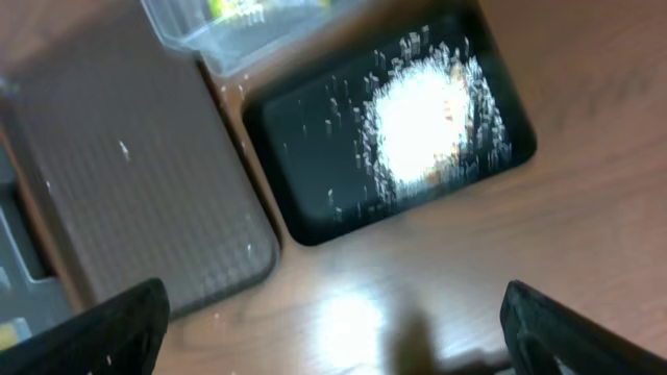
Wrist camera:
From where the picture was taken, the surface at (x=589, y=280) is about 36 centimeters away.
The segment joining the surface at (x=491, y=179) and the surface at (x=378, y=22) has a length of 22 centimeters.
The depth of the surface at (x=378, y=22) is 38 centimeters.
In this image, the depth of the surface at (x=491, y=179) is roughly 37 centimeters.
